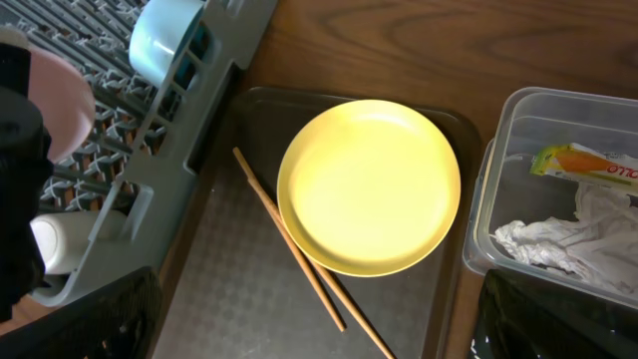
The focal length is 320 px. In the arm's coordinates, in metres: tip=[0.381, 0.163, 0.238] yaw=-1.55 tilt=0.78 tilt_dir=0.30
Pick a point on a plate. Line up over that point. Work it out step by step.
Plate: pixel (369, 182)
Spot straight below the gripper: (381, 287)
Gap right in the picture ≈ -0.007 m
Gap up in the picture ≈ 0.107 m
Picture right, in the arm's axes = (cos(yaw), sin(yaw)) = (cos(-1.55), sin(-1.55)) = (0.021, -1.000)
Picture up, in the arm's axes = (-sin(yaw), cos(yaw)) = (1.000, 0.021)
Move = gap right * picture right + gap up * picture up = -0.007 * (0.021, -1.000) + 0.107 * (1.000, 0.021) = (0.107, 0.009) m
Goal = tip + move = (0.381, 0.163) + (0.107, 0.009) = (0.488, 0.172) m
Distance to move = sqrt(0.107^2 + 0.009^2) = 0.107 m
Lined up before moving (within 0.02 m)? 0.107 >= 0.02, so no
